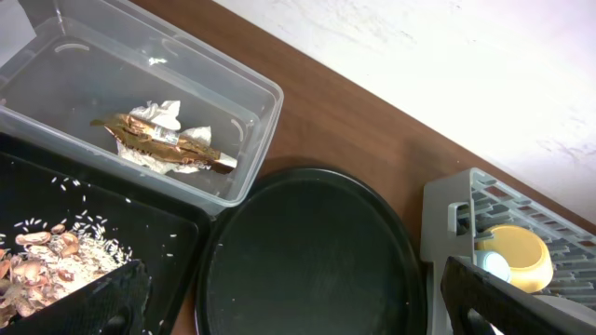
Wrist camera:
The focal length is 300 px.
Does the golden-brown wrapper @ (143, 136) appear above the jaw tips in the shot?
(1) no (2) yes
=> (2)
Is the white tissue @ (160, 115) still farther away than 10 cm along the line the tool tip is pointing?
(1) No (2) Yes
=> (2)
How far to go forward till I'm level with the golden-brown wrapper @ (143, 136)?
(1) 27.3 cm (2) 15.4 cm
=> (1)
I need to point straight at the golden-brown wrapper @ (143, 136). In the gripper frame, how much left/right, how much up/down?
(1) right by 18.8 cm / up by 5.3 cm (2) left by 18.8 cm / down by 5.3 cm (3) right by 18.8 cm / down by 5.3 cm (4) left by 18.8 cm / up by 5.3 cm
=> (2)
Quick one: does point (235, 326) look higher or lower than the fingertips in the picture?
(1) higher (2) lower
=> (2)
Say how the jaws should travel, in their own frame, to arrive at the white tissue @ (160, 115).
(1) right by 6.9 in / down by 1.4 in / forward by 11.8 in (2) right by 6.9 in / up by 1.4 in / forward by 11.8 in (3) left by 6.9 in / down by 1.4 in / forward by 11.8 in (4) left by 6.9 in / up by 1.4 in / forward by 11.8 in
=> (3)
